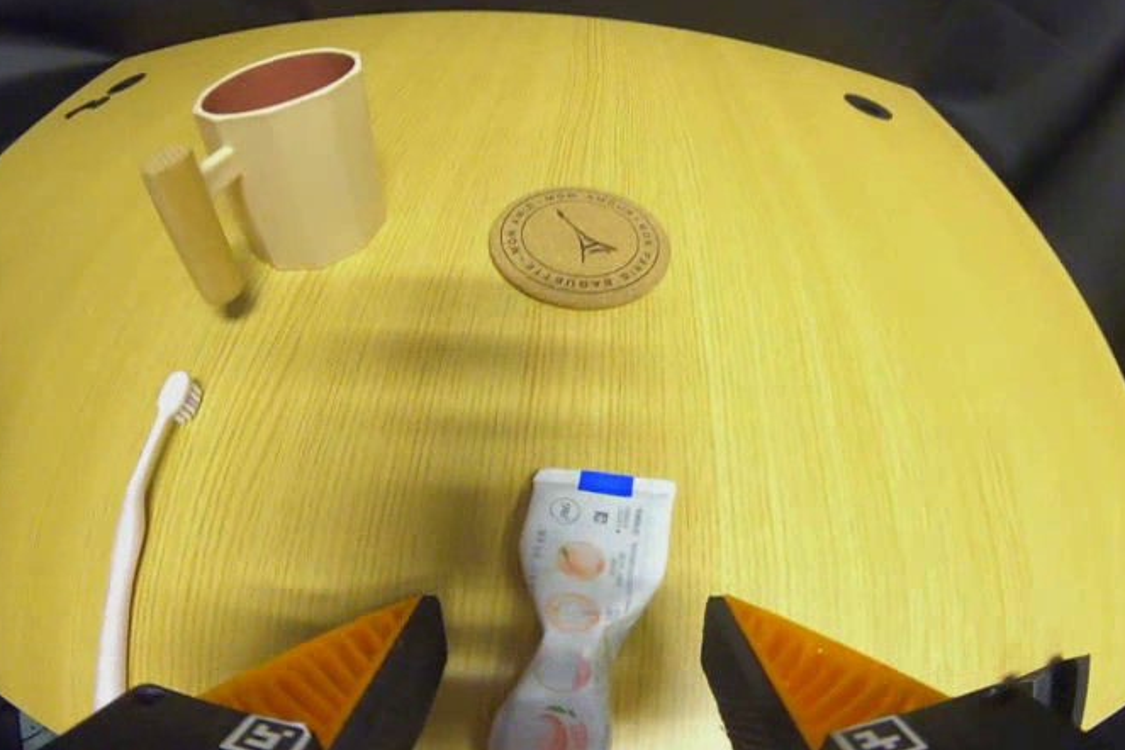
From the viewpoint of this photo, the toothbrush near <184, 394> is eighteen centimetres away.
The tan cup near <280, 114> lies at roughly sixteen centimetres from the camera.
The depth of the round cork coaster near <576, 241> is twenty-seven centimetres.
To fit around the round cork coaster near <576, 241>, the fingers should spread nine centimetres.
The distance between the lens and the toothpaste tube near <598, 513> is sixteen centimetres.
